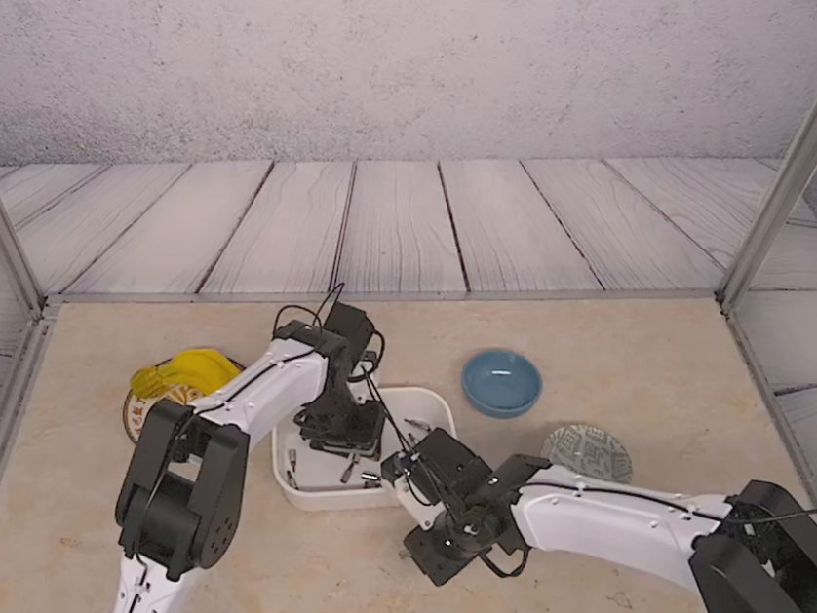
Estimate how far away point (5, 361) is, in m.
1.20
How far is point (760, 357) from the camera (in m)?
1.21
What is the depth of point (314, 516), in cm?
97.4
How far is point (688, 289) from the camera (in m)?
1.27
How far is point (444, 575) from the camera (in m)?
0.81
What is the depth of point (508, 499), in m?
0.64
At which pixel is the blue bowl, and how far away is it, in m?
(504, 385), 1.092 m
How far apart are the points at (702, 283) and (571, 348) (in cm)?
28.7
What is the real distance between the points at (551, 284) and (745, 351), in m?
0.33
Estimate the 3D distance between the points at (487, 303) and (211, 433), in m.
0.71
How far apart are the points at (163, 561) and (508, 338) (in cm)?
72.3
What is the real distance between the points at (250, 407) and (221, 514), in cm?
9.9
